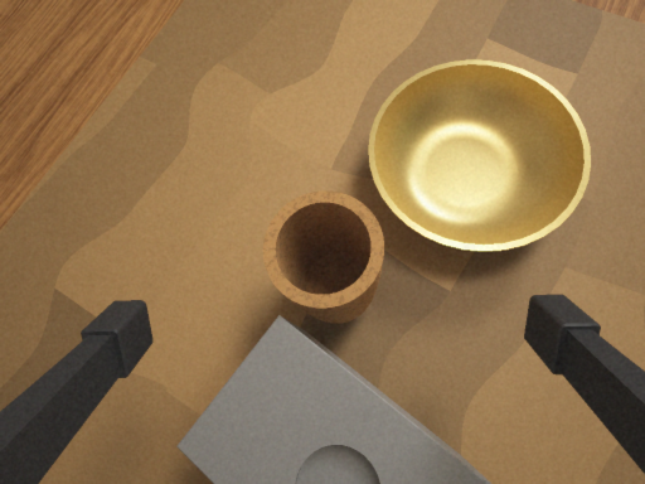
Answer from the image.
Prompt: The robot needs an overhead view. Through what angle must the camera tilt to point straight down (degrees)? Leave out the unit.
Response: 18

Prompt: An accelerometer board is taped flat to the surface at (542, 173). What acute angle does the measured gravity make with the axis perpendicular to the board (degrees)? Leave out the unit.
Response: 40

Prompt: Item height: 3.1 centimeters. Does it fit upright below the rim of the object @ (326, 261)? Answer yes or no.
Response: Yes

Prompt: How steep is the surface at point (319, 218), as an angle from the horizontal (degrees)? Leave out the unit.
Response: 90

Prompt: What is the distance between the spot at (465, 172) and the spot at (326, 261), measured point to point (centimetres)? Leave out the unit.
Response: 9.4

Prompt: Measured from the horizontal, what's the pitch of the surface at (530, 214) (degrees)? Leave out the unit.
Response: 46

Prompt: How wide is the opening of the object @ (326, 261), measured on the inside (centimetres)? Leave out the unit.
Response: 3.5

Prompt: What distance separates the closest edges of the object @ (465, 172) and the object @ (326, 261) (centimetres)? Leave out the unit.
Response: 2.1

